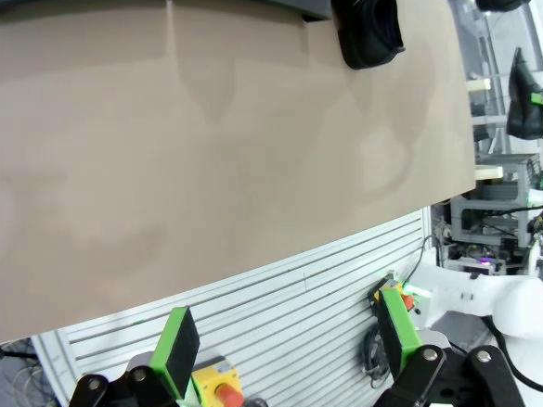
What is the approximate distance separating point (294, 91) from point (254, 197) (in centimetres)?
17.3

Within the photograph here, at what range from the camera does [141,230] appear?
36.5cm

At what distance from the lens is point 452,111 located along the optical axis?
0.794m

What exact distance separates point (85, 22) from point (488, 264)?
2952mm

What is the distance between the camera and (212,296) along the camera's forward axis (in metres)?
0.572

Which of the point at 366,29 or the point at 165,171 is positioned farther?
the point at 366,29

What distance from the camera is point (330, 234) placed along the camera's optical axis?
53.7 centimetres

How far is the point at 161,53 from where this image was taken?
36.6 cm

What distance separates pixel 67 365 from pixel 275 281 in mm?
416

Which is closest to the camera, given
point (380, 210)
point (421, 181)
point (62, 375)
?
point (62, 375)

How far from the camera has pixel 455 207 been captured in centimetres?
239.0

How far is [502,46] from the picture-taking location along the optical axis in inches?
120.69

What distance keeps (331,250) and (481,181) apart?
2.343 metres

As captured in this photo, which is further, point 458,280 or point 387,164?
point 458,280

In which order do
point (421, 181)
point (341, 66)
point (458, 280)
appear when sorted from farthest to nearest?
point (458, 280) → point (421, 181) → point (341, 66)

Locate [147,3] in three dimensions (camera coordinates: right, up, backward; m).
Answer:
(-0.155, 0.248, -0.347)

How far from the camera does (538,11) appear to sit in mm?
2450

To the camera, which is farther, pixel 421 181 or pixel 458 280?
pixel 458 280

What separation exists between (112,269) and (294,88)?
35.3cm

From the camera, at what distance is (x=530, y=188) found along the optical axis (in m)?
1.993

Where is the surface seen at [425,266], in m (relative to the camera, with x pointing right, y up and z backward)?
(0.444, -0.181, -0.893)

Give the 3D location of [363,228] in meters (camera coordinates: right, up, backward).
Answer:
(0.163, -0.044, -0.584)

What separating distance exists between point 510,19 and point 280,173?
166.97 inches
